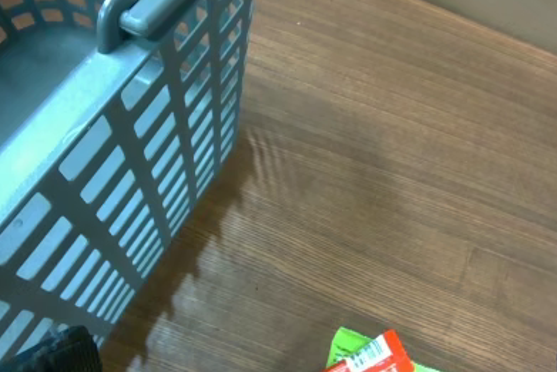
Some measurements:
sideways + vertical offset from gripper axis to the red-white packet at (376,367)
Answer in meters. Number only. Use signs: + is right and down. [0.033, 0.194]
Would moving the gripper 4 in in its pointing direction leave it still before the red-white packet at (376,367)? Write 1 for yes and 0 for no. 1
